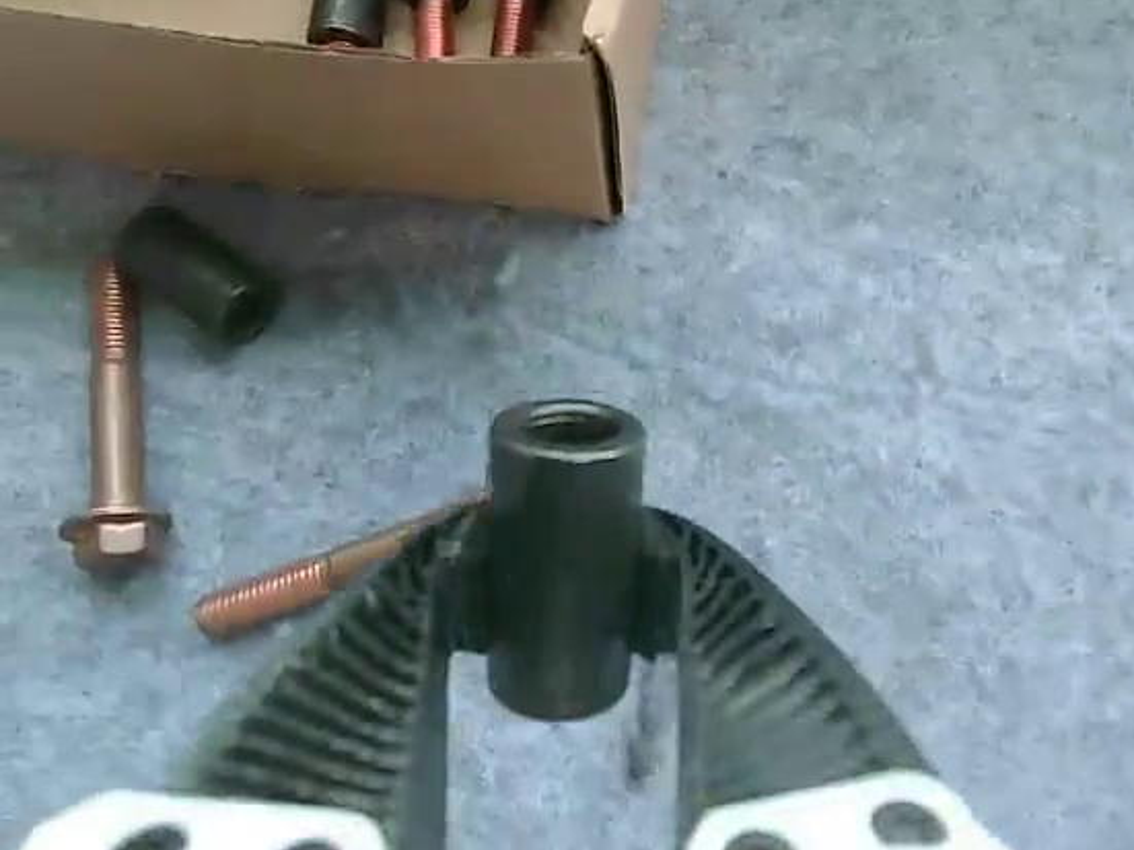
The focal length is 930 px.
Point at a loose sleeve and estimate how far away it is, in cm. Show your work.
Pixel: (196, 274)
Opposite edges: (126, 225), (269, 323)
Size in pixels = √((269 - 126)² + (323 - 225)²) = 173 px
Physical size ≈ 3.7 cm
Distance = focal length · physical size / size in pixels = 930 · 3.7 / 173 = 19.9 cm
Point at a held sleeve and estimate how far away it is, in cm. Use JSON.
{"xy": [560, 486], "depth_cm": 10.9}
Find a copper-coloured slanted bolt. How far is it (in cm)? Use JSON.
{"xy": [311, 579], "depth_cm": 19.2}
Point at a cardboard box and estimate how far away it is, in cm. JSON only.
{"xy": [311, 122], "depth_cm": 19.4}
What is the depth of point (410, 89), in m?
0.177
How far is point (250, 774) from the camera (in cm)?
8.0
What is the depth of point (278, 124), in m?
0.197
